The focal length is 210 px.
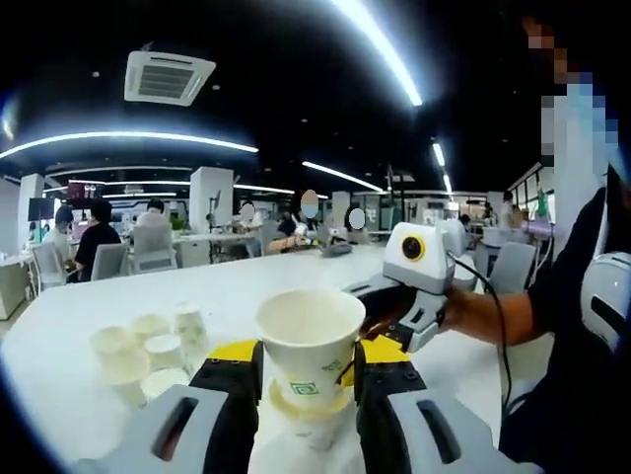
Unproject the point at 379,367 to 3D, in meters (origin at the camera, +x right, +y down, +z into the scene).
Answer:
(0.030, 0.053, 0.078)

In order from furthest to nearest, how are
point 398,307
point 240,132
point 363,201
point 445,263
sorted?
point 363,201, point 240,132, point 398,307, point 445,263

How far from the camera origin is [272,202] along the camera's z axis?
5159mm

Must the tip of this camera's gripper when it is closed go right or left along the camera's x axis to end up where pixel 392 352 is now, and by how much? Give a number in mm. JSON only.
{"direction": "right", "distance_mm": 43}

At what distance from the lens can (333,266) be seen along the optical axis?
1033 mm

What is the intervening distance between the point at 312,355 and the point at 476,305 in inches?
9.63

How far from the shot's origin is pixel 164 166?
3.981m

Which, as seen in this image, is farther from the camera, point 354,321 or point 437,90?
point 437,90

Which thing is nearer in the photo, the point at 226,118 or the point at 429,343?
the point at 429,343

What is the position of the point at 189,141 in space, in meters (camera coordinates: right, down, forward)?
(-2.464, -2.126, 3.286)

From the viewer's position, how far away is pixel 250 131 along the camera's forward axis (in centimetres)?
318.7

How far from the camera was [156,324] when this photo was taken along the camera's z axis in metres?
0.233

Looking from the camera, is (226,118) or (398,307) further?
(226,118)

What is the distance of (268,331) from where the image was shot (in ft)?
0.444

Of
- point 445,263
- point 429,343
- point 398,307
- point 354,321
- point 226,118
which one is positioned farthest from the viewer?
point 226,118

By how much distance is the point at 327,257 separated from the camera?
4.266 feet

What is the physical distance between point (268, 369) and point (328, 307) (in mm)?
206

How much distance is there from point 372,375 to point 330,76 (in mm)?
2686

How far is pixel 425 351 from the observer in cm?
30.6

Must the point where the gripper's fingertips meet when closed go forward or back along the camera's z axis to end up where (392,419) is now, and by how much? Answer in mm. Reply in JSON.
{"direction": "back", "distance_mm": 80}

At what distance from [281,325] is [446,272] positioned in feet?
0.518

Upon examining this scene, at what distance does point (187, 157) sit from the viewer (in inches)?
157.59

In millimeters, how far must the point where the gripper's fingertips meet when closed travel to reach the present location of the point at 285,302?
35

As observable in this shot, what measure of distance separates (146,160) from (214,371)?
5.665 metres

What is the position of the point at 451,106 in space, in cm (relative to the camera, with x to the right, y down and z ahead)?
(189.9, -192.9, 188.0)

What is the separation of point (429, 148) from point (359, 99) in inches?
83.36

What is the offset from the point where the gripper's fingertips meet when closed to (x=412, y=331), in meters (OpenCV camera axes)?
(0.082, 0.016, 0.018)
